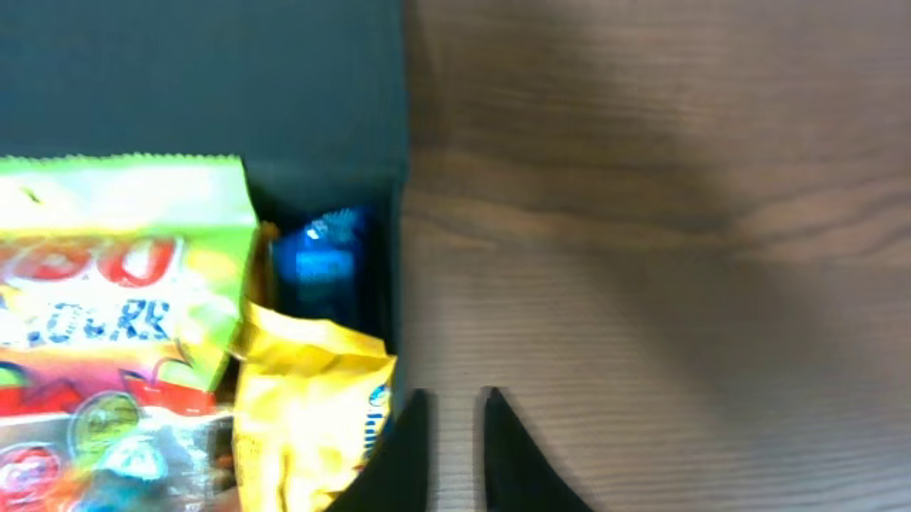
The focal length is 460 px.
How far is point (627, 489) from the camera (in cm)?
24.3
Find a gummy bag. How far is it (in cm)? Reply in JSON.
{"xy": [128, 228], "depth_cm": 14.6}
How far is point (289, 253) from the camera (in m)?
0.181
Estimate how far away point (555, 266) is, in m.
0.246
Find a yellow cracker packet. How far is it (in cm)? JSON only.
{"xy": [311, 406], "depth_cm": 14.8}
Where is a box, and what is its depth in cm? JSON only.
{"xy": [261, 80], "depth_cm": 14.8}
